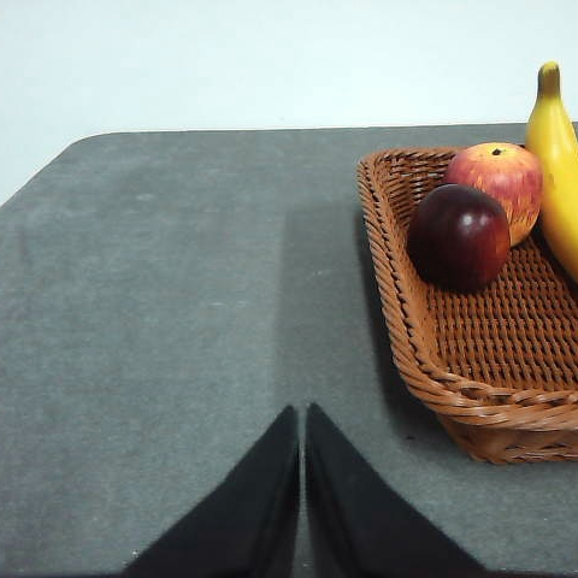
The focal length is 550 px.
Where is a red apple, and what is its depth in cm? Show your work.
Pixel: (501, 169)
Edge pixels: (468, 148), (538, 214)
Span in pixels = √((538 − 468)² + (214 − 148)²) = 96 px
Physical span ≈ 6.6 cm
Depth = focal length × physical span ÷ span in pixels = 550 × 6.6 ÷ 96 = 37.8 cm
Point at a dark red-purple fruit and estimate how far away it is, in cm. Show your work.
Pixel: (458, 237)
Edge pixels: (445, 286), (474, 188)
Span in pixels = √((474 − 445)² + (286 − 188)²) = 102 px
Physical span ≈ 6.3 cm
Depth = focal length × physical span ÷ span in pixels = 550 × 6.3 ÷ 102 = 34.0 cm
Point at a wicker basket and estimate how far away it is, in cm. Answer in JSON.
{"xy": [530, 373], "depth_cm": 28.9}
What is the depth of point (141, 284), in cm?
39.1
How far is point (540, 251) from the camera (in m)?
0.392
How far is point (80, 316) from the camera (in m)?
0.361
